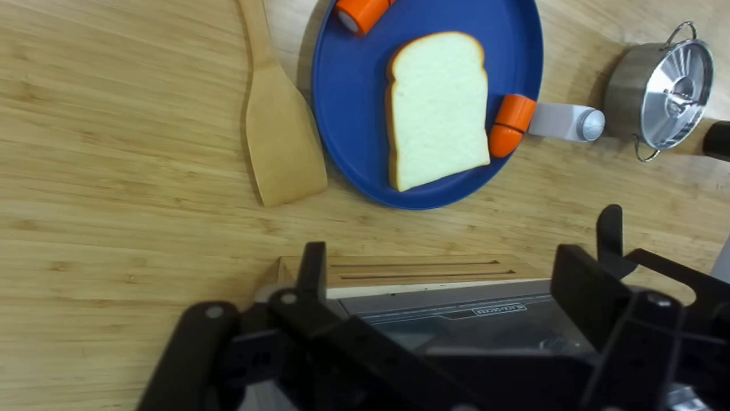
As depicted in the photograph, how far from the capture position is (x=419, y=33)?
376 mm

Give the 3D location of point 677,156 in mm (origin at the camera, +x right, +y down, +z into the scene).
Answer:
(452, -73, 606)

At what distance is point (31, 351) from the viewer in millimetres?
332

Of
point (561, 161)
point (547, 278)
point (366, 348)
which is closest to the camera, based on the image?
point (366, 348)

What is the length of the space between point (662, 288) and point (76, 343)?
0.835 m

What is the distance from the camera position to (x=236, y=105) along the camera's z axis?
0.335 meters

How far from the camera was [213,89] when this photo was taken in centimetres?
32.4

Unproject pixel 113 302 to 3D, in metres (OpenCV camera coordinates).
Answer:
(-0.207, 0.079, 0.347)

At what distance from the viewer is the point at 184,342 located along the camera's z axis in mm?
95

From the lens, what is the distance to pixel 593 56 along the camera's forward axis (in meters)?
0.474

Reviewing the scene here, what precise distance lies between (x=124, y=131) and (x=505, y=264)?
40.6cm

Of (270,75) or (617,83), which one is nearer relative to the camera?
(270,75)

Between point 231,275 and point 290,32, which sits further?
point 231,275

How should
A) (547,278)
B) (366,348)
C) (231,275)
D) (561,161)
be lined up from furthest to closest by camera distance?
(561,161) > (547,278) > (231,275) > (366,348)

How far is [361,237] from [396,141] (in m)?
0.107

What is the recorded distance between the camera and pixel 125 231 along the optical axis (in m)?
0.332

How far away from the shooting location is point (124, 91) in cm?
30.0

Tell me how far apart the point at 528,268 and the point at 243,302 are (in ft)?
1.053

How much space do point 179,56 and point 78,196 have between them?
128 millimetres

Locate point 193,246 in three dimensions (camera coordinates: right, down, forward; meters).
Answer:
(-0.147, 0.034, 0.359)

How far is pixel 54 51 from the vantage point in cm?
27.6

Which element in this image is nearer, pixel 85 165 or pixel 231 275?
pixel 85 165

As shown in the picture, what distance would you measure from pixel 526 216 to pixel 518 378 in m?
0.460
